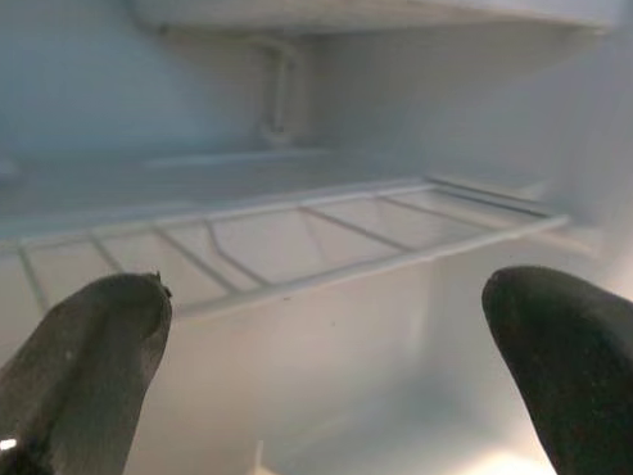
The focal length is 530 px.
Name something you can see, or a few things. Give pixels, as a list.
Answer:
- wire shelf [257,243]

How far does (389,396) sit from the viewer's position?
0.407 m

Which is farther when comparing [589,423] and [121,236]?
[121,236]

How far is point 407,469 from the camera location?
14.18 inches

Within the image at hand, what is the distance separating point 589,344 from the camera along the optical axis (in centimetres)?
7.3

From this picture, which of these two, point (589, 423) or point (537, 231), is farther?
point (537, 231)

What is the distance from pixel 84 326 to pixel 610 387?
7.0 centimetres

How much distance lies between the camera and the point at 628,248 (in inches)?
11.49

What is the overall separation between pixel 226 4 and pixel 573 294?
23.1cm

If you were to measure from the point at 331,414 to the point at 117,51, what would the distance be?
0.970 ft

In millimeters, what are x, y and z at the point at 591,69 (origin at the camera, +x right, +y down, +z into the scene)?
(148, -91, 289)

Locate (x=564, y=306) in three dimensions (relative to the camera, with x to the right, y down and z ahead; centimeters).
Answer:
(3.7, 1.0, 8.0)

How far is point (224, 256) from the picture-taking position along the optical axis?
0.786 feet

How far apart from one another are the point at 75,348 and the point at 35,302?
0.138m

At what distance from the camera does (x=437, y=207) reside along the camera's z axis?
0.329 meters

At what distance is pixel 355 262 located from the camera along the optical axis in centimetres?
25.0

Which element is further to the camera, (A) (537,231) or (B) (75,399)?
(A) (537,231)

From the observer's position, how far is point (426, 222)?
0.977ft
